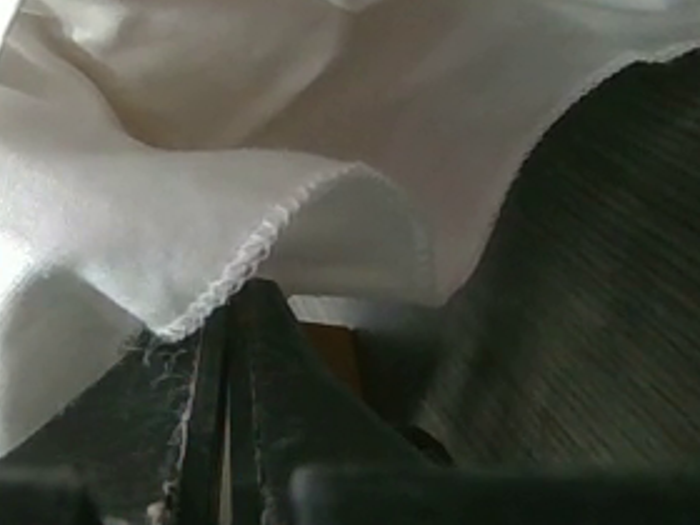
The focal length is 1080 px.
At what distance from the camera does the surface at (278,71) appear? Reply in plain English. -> The image puts the surface at (278,71) at a depth of 11.9 centimetres.
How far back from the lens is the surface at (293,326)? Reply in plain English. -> From the look of it, the surface at (293,326) is 11.8 centimetres from the camera.
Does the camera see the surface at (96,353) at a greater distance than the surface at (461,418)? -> Nope
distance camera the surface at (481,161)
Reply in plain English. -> The surface at (481,161) sits 14.3 centimetres from the camera.
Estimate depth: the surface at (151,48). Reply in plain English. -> The surface at (151,48) appears at a camera distance of 11.1 centimetres.
